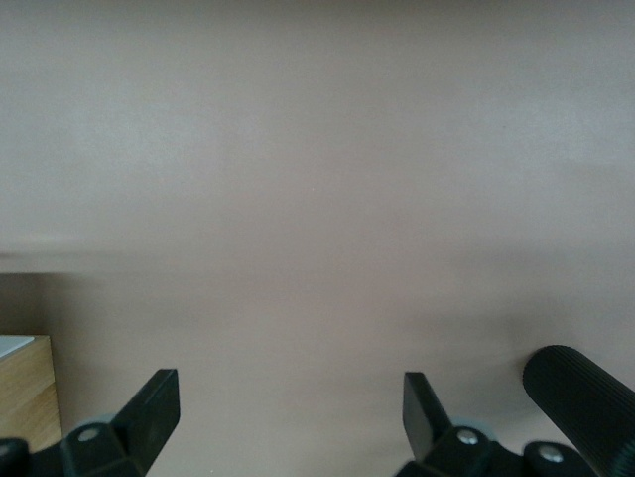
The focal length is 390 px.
Report the horizontal and vertical correction that brings the gripper in line with the black ribbed cylinder. A rough figure will do. Tell me briefly.
Answer: 31 centimetres right and 15 centimetres down, roughly.
remaining end effector advance to the black ribbed cylinder? A rough figure will do. Tell me briefly.
Answer: 25 centimetres.
